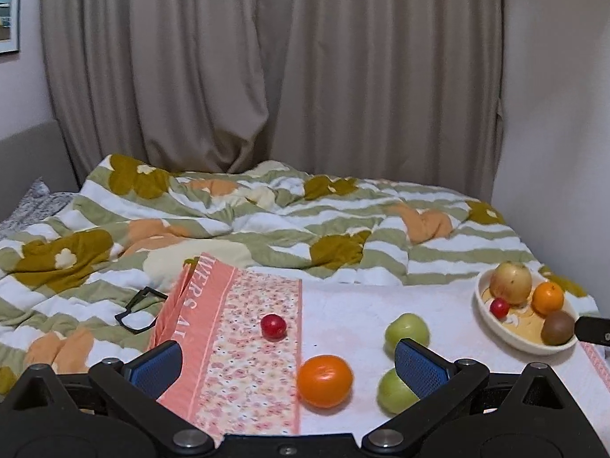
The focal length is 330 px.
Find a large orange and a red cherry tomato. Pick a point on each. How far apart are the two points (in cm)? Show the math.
Large orange: at (323, 381), depth: about 31.3 cm
Red cherry tomato: at (274, 327), depth: about 40.4 cm
Difference across the image: about 6.5 cm
Depth difference = 40.4 - 31.3 = 9.1 cm
Straight-line distance = sqrt(difference across the image^2 + depth difference^2) = sqrt(6.5^2 + 9.1^2) = 11.2 cm
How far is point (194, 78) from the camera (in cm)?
120.0
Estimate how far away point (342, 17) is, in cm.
107.8
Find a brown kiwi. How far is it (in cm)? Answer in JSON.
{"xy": [558, 329], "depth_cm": 35.4}
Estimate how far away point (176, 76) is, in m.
1.163
